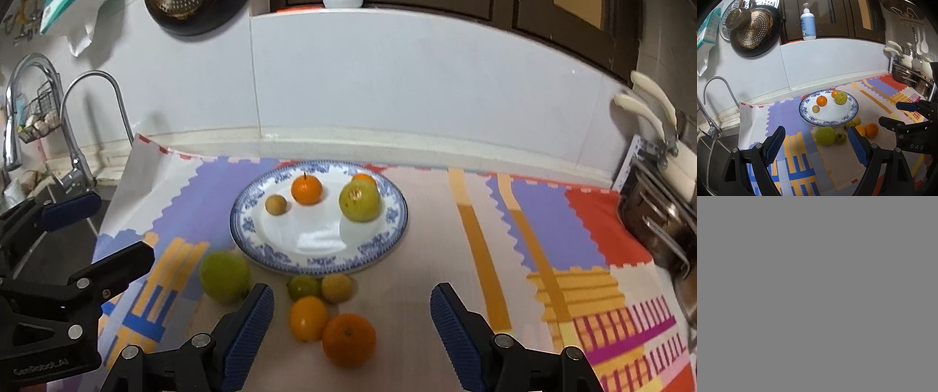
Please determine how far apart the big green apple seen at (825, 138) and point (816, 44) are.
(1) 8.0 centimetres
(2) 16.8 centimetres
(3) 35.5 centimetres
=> 3
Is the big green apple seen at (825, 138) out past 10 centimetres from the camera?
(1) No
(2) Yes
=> 2
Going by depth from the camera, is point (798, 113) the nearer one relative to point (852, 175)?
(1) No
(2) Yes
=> 1
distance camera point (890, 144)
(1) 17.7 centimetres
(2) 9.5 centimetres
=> 1
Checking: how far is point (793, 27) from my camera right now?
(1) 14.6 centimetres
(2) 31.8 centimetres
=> 2
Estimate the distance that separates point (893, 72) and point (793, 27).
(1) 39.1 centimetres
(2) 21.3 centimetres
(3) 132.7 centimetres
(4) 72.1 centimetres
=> 4
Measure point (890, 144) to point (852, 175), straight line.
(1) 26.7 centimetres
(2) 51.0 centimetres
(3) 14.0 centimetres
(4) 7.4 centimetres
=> 3
